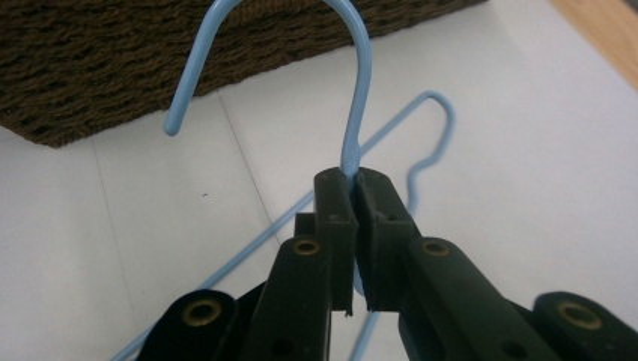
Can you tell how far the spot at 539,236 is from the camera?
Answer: Approximately 20.9 cm.
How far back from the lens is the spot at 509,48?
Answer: Approximately 26.5 cm.
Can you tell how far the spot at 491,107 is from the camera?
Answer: Approximately 24.4 cm.
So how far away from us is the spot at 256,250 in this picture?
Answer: Approximately 20.1 cm.
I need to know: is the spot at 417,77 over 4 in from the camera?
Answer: Yes.
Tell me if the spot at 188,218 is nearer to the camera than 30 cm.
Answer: Yes.
